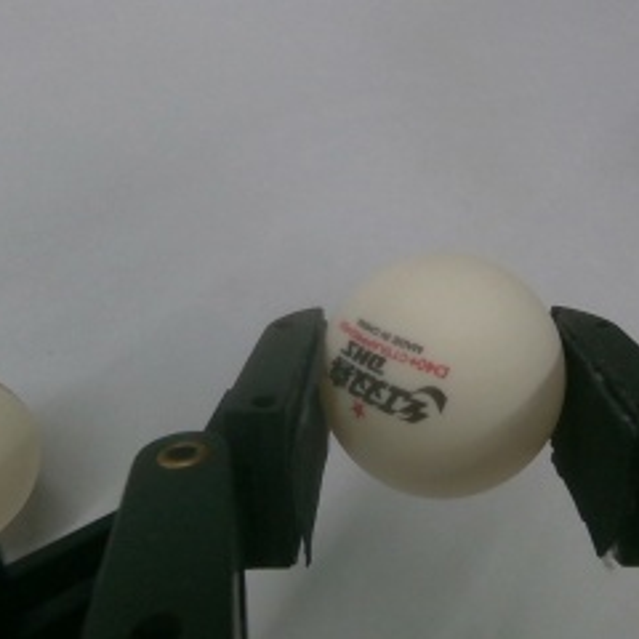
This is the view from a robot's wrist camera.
Suppose the ping-pong ball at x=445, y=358 and a cup placed at the exact middle of the image trade positions. Which way does the ping-pong ball travel, right or left? -> left
Suppose a toy car drives from the ping-pong ball straight to the photo's right side. Does it have to cross the middle of the photo? -> no
